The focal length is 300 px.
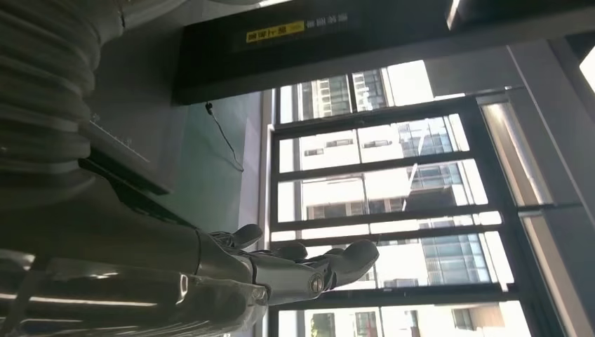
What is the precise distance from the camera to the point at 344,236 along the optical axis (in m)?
1.904

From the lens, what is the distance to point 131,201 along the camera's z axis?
35.5 centimetres

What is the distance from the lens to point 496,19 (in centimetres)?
31.8

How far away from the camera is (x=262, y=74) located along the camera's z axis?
38.4 centimetres

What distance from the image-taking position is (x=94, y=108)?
0.277m
